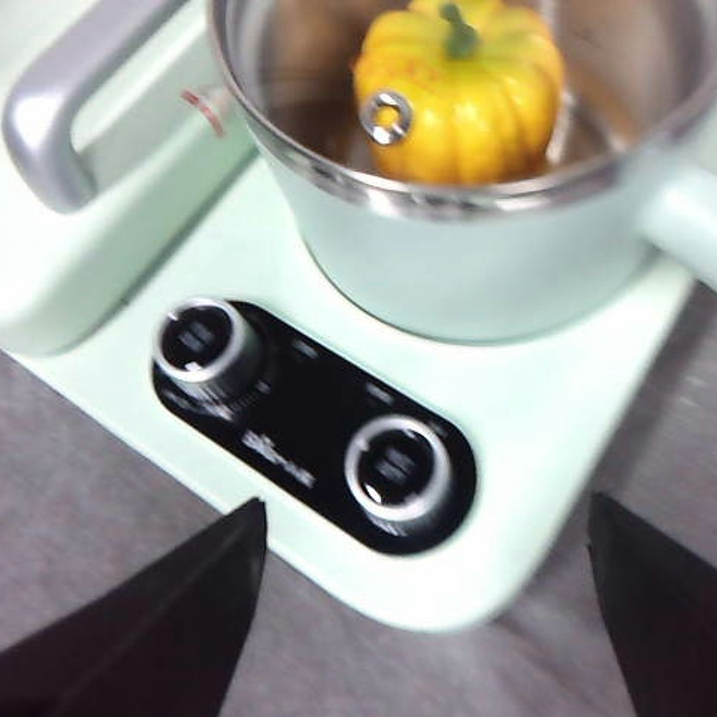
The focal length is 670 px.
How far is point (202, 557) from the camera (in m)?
0.097
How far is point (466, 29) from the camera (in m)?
0.232
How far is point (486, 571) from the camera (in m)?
0.217
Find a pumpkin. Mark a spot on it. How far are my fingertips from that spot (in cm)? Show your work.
Where the fingertips would meet: at (431, 518), depth ≈ 12.3 cm
Pumpkin: at (460, 91), depth ≈ 22.6 cm
Ahead = object depth - fingertip depth = 22.6 - 12.3 = 10.3 cm
Right of the fingertips ≈ 1.1 cm
Down from the fingertips ≈ -11.8 cm
Distance = sqrt(ahead^2 + right^2 + down^2) = sqrt(10.3^2 + 1.1^2 + (-11.8)^2) = 15.7 cm
